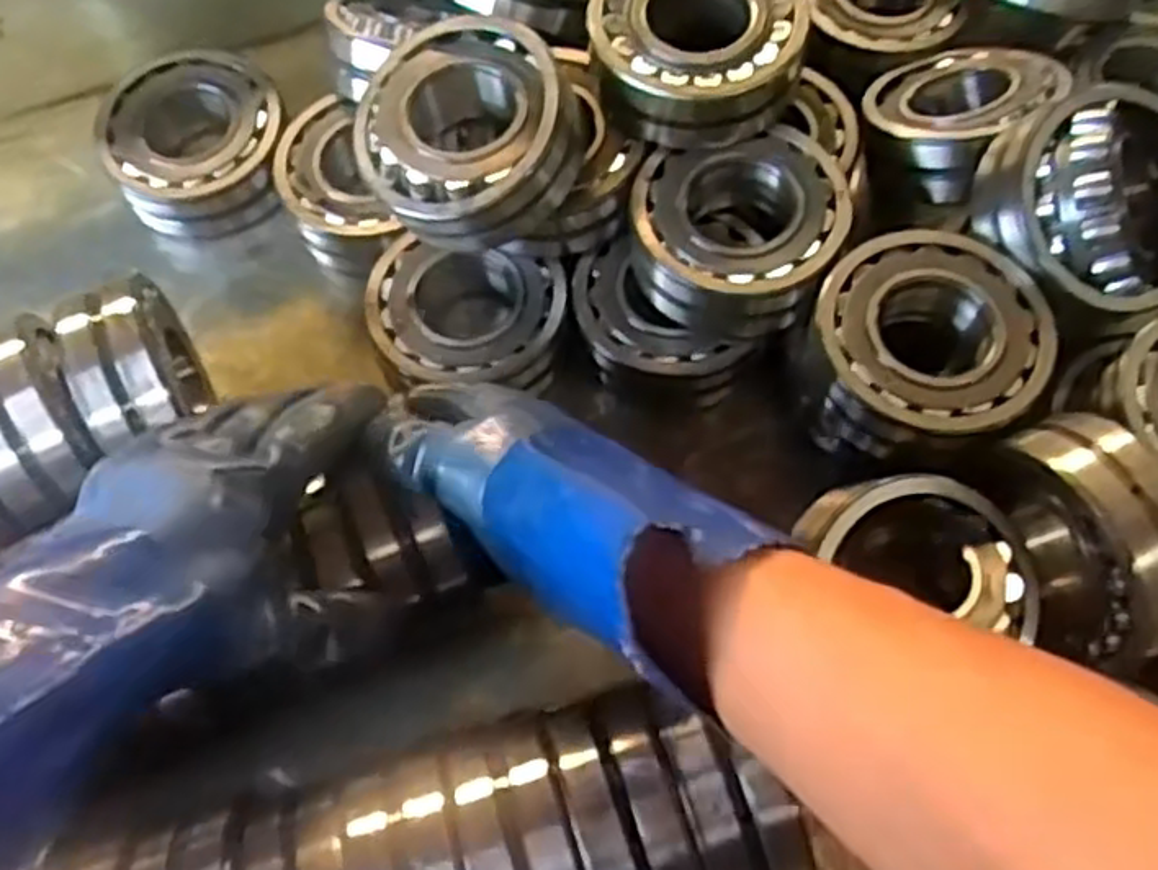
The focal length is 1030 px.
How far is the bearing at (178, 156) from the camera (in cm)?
66.8
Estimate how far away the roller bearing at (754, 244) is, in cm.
57.2
